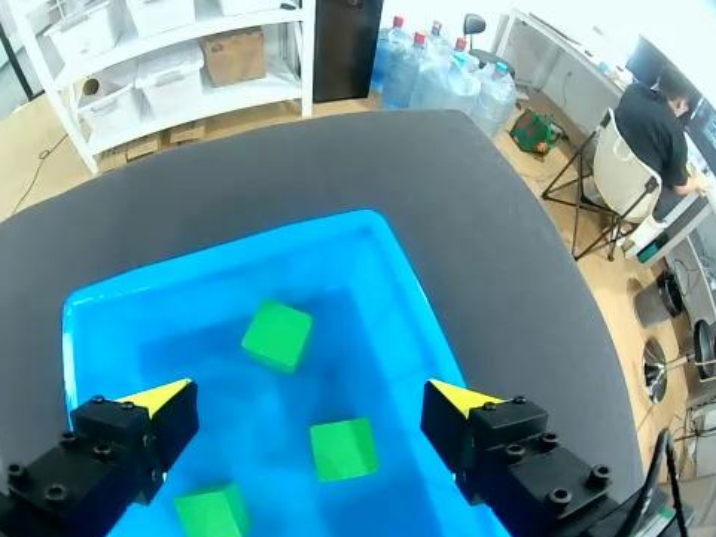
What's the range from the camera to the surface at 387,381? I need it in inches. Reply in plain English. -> It's roughly 7.2 in from the lens.
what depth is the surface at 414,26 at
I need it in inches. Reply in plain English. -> 52.3 in, roughly.
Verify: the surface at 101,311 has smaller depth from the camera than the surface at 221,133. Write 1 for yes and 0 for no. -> 1
